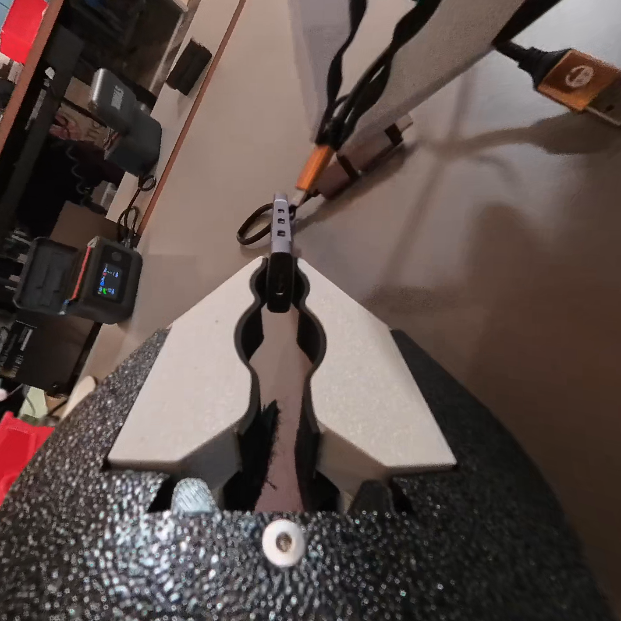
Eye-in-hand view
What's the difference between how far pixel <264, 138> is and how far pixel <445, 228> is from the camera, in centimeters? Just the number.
11.5
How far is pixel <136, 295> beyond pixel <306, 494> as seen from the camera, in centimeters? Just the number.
18.5
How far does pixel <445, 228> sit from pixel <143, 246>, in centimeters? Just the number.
32.5
